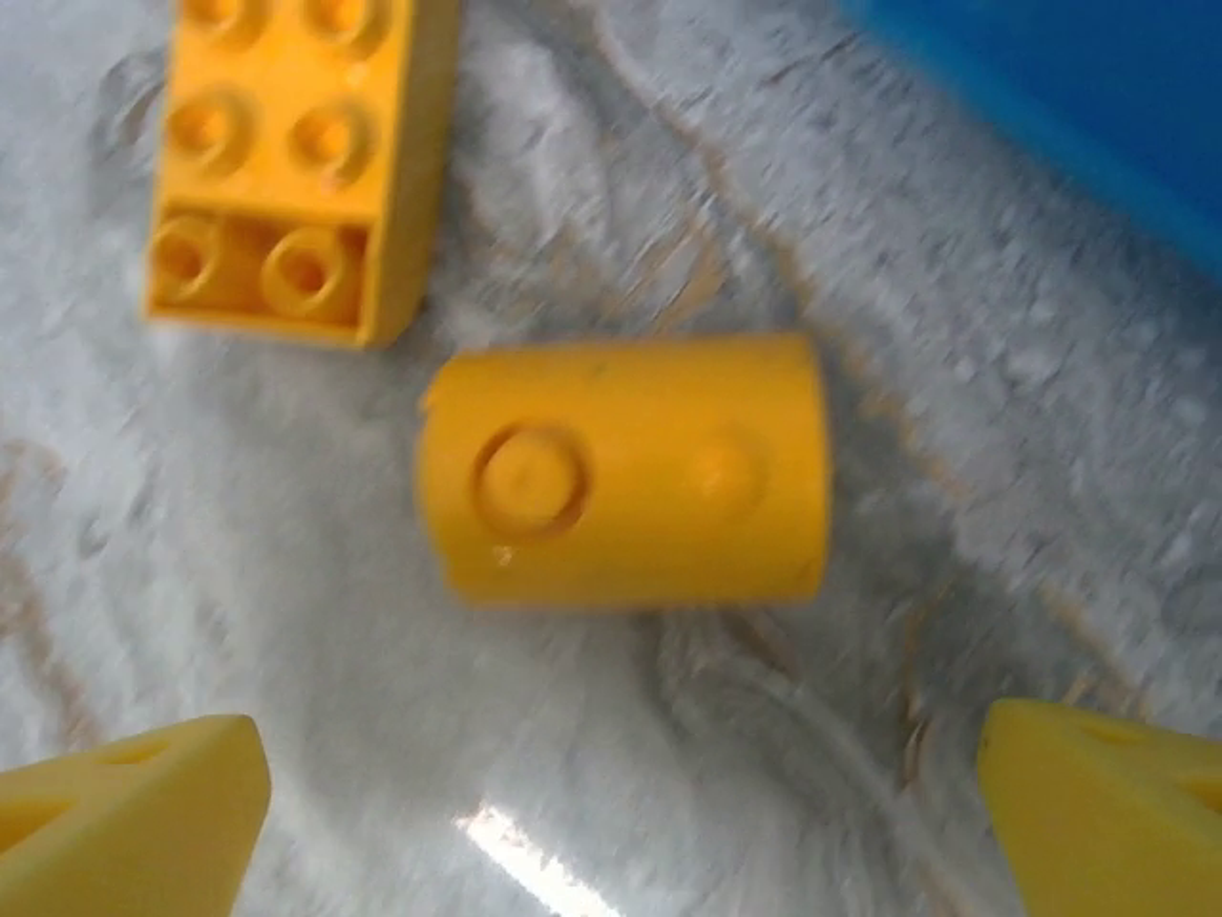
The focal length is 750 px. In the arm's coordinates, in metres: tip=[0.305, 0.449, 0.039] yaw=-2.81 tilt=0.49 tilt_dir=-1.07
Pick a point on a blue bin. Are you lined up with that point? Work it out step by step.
Blue bin: pixel (1104, 85)
Spot straight below the gripper: (632, 702)
Offset right in the image ~ 0.050 m
Offset up in the image ~ 0.069 m
Image right, in the arm's axes = (cos(yaw), sin(yaw)) = (cos(-2.81), sin(-2.81)) = (-0.946, -0.326)
Image up, in the arm's axes = (-sin(yaw), cos(yaw)) = (0.326, -0.946)
Move = offset right * image right + offset up * image up = 0.050 * (-0.946, -0.326) + 0.069 * (0.326, -0.946) = (-0.025, -0.082) m
Goal = tip + move = (0.305, 0.449) + (-0.025, -0.082) = (0.280, 0.367) m
Distance to move = sqrt((-0.025)**2 + (-0.082)**2) = 0.086 m
Lined up (within 0.02 m)? 0.086 >= 0.02, so no
